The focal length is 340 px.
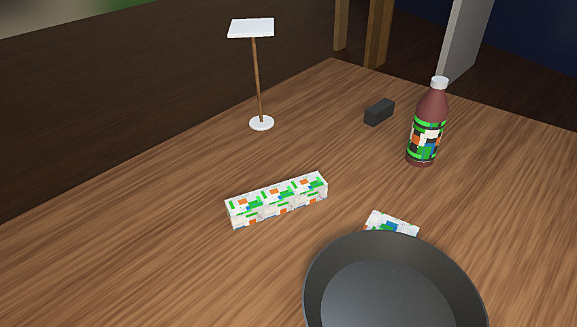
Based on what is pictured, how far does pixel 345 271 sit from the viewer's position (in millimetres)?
540

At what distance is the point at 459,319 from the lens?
18.43 inches

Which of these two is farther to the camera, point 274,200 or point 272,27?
point 272,27

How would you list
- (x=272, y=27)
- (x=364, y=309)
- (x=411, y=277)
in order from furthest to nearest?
(x=272, y=27)
(x=411, y=277)
(x=364, y=309)

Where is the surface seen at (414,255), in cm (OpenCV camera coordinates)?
(19.8, 14.3, 53.6)

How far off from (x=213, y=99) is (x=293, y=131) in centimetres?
174.0

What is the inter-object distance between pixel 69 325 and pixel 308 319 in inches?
13.63

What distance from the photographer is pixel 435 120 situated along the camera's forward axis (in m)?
0.655

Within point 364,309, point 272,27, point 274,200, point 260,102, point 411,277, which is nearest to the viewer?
point 364,309

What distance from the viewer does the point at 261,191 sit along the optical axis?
0.635 metres

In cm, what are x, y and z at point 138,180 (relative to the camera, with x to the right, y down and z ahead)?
(-32.1, 3.7, 73.2)

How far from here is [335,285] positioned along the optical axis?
52.2 centimetres

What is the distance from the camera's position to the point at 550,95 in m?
2.328

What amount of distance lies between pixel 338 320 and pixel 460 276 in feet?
0.607

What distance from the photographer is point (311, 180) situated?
654 mm

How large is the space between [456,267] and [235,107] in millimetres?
676

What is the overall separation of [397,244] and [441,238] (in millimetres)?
98

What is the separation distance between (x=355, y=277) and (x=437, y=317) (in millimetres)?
123

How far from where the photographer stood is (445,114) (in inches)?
25.64

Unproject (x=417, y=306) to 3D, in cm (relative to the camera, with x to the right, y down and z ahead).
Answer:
(18.5, 20.5, 49.2)

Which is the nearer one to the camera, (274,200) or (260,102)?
(274,200)

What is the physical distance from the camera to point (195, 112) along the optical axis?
2322 mm

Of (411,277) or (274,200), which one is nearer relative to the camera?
(411,277)
